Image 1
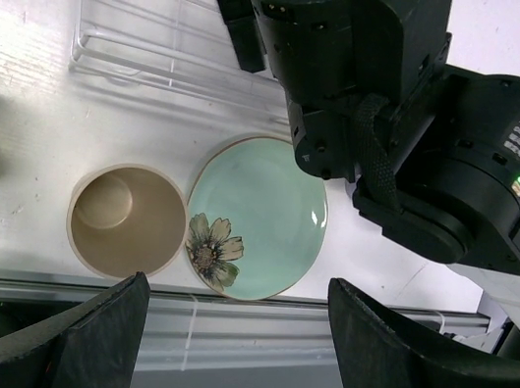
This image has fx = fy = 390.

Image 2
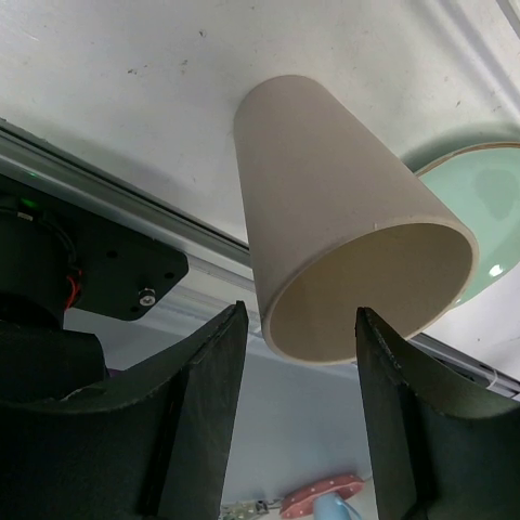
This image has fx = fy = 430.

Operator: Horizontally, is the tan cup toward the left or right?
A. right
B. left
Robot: A
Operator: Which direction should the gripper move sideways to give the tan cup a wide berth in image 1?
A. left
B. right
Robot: B
